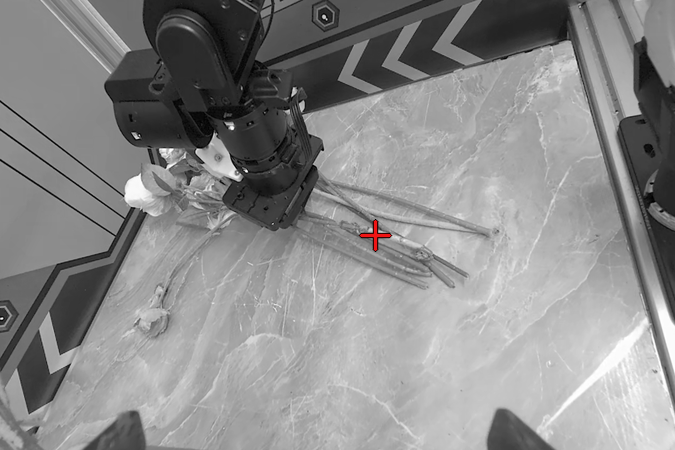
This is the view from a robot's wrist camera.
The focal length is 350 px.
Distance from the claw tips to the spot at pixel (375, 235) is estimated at 29.9cm.
